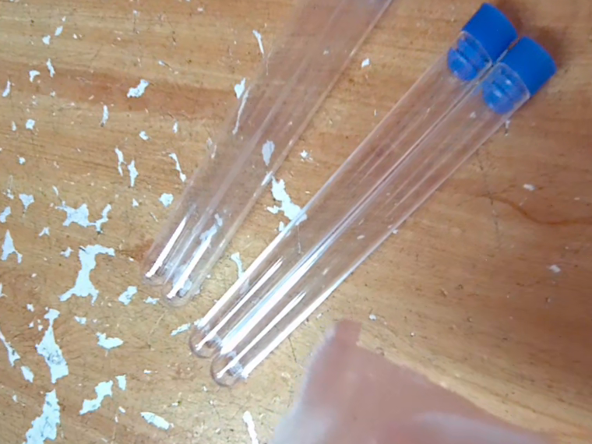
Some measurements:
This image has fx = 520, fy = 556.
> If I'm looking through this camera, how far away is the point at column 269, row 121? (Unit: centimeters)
21.9 centimeters
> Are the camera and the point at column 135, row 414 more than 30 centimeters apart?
no
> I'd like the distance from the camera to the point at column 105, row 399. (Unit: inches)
9.3 inches
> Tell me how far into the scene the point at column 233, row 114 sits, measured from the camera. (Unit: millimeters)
226 millimeters
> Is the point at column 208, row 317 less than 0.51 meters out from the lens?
yes
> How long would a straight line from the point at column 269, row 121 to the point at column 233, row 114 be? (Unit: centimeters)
1.8 centimeters
